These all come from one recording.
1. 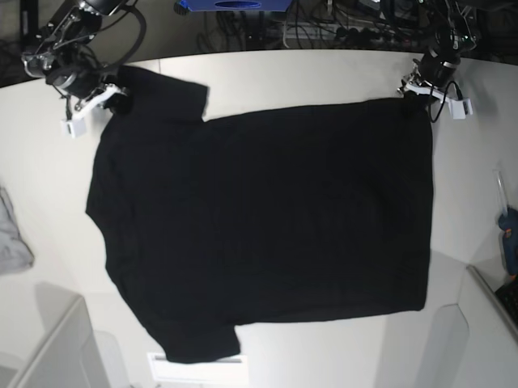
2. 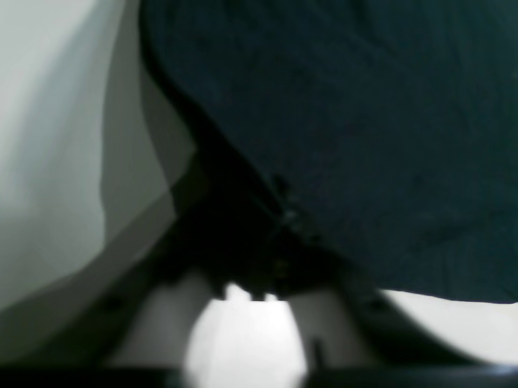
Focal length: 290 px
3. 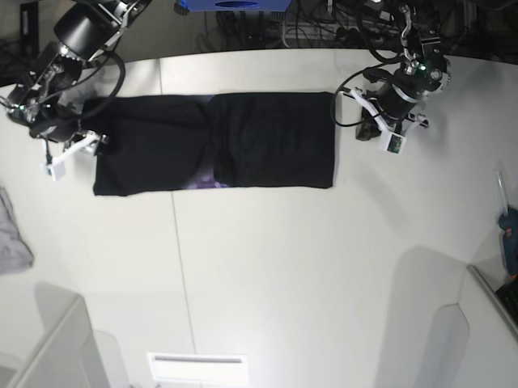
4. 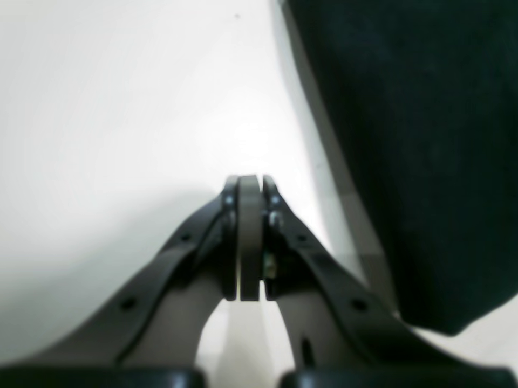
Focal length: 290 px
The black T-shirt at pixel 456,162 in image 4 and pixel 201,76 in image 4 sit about 14.4 cm from each other.
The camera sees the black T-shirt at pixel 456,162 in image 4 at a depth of 16.4 cm.
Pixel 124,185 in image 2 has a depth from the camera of 9.9 cm.
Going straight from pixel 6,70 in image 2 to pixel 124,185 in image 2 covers 4.7 cm.
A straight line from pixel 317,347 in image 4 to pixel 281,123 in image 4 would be 11.0 cm long.
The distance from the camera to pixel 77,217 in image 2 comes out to 9.1 cm.
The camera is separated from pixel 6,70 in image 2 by 8.4 cm.
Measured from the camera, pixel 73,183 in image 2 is 9.1 cm away.
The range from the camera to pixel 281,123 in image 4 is 15.2 cm.
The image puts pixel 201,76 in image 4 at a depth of 14.7 cm.
